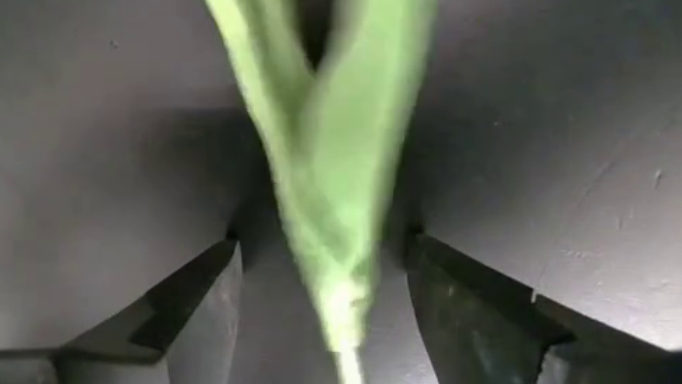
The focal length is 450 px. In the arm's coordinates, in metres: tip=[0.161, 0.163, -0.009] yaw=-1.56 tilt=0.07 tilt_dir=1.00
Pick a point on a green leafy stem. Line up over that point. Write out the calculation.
Green leafy stem: pixel (324, 164)
Where the gripper would land: (336, 256)
Offset right in the picture ≈ -0.003 m
Offset up in the picture ≈ 0.025 m
Picture right, in the arm's axes = (cos(yaw), sin(yaw)) = (cos(-1.56), sin(-1.56)) = (0.011, -1.000)
Picture up, in the arm's axes = (-sin(yaw), cos(yaw)) = (1.000, 0.011)
Move = offset right × picture right + offset up × picture up = -0.003 × (0.011, -1.000) + 0.025 × (1.000, 0.011) = (0.025, 0.003) m
Goal = tip + move = (0.161, 0.163) + (0.025, 0.003) = (0.186, 0.166) m
Length of the move = √(0.025² + 0.003²) = 0.025 m
Already lined up (within 0.02 m)? 0.025 ≥ 0.02, so no
